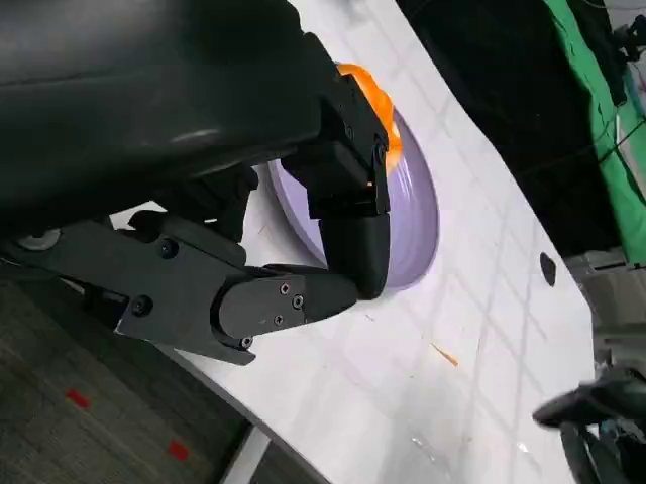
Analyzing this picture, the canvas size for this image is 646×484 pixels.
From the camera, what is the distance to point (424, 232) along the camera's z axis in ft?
1.21

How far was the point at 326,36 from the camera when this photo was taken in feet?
1.21

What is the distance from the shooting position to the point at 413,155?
390mm

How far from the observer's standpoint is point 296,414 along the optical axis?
0.25 m

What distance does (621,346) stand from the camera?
1267 mm

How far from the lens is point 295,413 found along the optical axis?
25.0 centimetres
